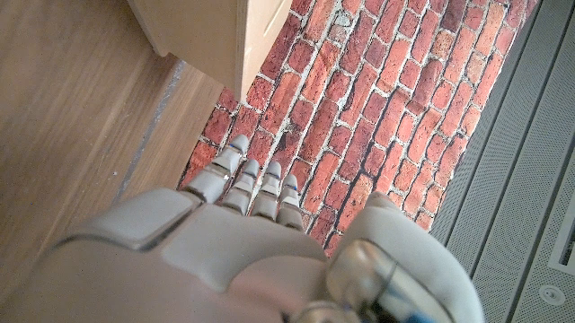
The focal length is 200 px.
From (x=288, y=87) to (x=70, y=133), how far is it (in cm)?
51.1

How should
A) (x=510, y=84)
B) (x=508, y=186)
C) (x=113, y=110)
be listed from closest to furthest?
(x=113, y=110)
(x=508, y=186)
(x=510, y=84)

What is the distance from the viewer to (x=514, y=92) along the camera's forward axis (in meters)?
1.416

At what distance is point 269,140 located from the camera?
60.6cm

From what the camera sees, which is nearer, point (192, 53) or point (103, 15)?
point (103, 15)

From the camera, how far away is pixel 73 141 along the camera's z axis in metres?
0.185

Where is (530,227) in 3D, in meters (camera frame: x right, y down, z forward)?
(1.364, 0.310, 1.145)

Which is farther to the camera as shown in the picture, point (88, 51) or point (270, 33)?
point (270, 33)

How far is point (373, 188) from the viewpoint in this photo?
2.200 feet

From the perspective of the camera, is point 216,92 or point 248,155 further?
point 248,155

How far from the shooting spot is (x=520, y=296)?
1047 mm

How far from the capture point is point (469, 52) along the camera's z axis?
0.700 m

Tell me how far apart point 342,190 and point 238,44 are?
55.6cm

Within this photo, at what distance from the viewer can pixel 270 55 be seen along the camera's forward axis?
0.593 meters

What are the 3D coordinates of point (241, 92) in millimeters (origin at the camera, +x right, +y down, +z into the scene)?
(-58, -81, 233)

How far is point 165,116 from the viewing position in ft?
1.066

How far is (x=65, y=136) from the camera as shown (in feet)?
0.574

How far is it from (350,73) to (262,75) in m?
0.277

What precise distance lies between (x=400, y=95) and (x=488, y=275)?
1.208 m

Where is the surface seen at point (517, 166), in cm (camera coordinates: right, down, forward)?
(146.4, -1.3, 130.1)

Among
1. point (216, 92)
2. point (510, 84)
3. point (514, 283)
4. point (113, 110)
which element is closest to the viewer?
point (113, 110)

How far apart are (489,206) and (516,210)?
11.6cm

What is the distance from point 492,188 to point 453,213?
27.5 cm
